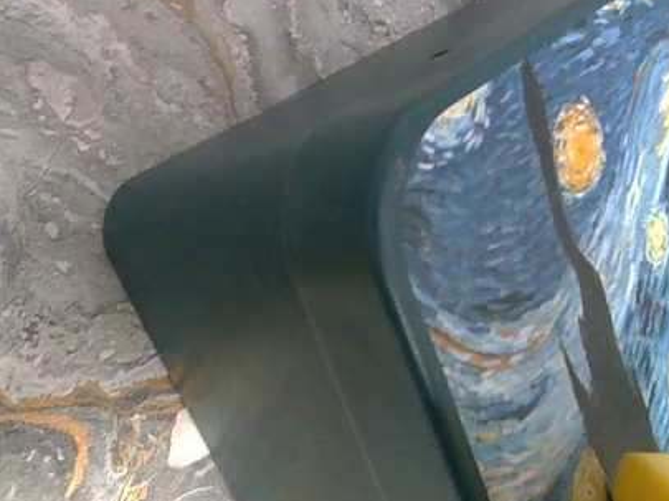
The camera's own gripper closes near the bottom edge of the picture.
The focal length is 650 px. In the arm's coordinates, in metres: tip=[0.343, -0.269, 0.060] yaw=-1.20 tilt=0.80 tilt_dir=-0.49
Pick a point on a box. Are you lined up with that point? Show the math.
Box: at (279, 349)
Where the gripper would land if lowered vertically: (138, 433)
Gap right in the picture ~ -0.004 m
Gap up in the picture ~ 0.021 m
Picture right, in the arm's axes = (cos(yaw), sin(yaw)) = (cos(-1.20), sin(-1.20)) = (0.362, -0.932)
Picture up, in the arm's axes = (-sin(yaw), cos(yaw)) = (0.932, 0.362)
Move = gap right * picture right + gap up * picture up = -0.004 * (0.362, -0.932) + 0.021 * (0.932, 0.362) = (0.018, 0.011) m
Goal = tip + move = (0.343, -0.269) + (0.018, 0.011) = (0.361, -0.258) m
Length of the move = sqrt(0.018**2 + 0.011**2) = 0.021 m
Lined up (within 0.02 m)? 0.021 >= 0.02, so no
